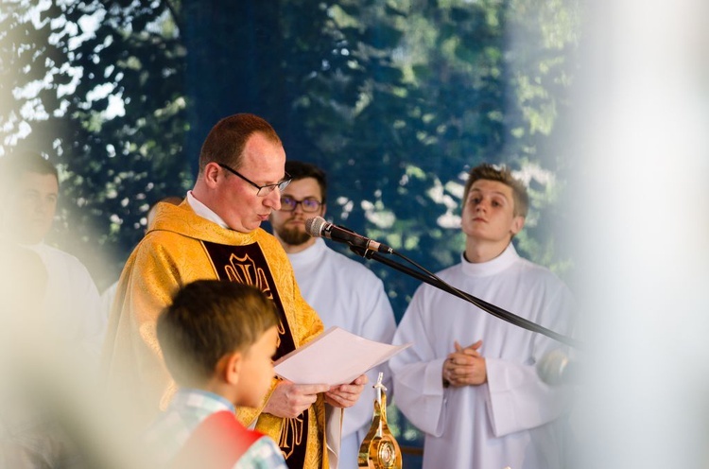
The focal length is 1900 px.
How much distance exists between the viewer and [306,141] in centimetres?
1121

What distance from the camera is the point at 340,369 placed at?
5.59 m

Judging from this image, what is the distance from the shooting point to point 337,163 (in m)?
11.1

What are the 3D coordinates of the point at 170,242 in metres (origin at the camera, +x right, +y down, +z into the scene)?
(-0.58, 0.03, 5.99)

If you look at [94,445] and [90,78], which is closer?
[94,445]

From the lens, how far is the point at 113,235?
1082 cm

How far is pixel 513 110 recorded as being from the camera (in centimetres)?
1047

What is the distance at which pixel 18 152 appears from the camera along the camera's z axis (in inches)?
397

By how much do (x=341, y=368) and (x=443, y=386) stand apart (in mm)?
3433

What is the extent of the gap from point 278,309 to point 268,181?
551 mm

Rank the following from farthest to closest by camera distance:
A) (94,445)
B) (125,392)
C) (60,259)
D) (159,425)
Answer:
(60,259) → (94,445) → (125,392) → (159,425)

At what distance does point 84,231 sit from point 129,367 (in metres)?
5.00

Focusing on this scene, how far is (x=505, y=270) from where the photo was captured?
9516 mm

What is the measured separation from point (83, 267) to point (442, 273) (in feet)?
6.45

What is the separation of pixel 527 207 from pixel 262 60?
2.50 metres

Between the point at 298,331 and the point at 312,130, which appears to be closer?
the point at 298,331

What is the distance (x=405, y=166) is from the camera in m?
10.9

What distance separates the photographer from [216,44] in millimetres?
11406

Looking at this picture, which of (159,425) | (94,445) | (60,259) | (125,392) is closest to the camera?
(159,425)

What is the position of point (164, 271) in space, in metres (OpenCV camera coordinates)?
(-0.58, 0.11, 5.82)

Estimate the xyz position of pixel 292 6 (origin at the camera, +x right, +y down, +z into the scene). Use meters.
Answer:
(-0.37, -1.36, 11.32)

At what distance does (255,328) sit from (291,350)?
2.54 metres

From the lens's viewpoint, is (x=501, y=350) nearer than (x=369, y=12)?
Yes
